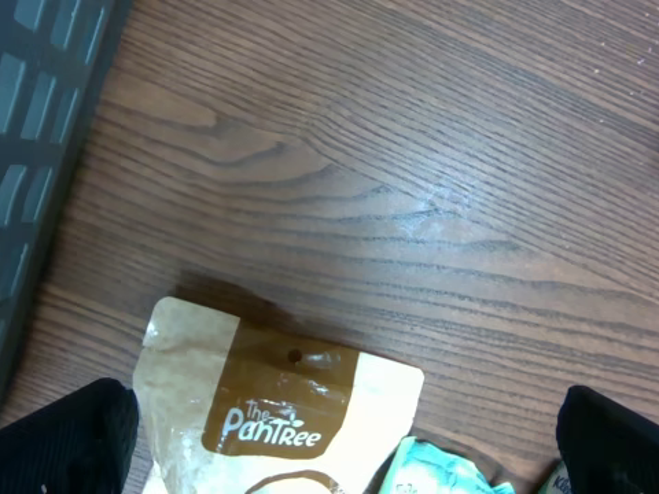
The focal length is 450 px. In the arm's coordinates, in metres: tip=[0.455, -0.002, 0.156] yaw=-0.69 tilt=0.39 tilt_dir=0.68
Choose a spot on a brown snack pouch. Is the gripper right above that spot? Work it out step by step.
Brown snack pouch: at (278, 409)
Going straight down, the gripper lands at: (318, 284)
Gap right in the picture: about -0.021 m
Gap up in the picture: about -0.059 m
Picture right, in the arm's axes = (cos(yaw), sin(yaw)) = (cos(-0.69), sin(-0.69)) = (0.771, -0.637)
Picture up, in the arm's axes = (-sin(yaw), cos(yaw)) = (0.637, 0.771)
Move = gap right * picture right + gap up * picture up = -0.021 * (0.771, -0.637) + (-0.059) * (0.637, 0.771) = (-0.054, -0.032) m
Target = tip + move = (0.455, -0.002) + (-0.054, -0.032) = (0.401, -0.034) m
Length of the move = sqrt((-0.054)^2 + (-0.032)^2) = 0.063 m
Lined up (within 0.02 m)? 0.063 >= 0.02, so no
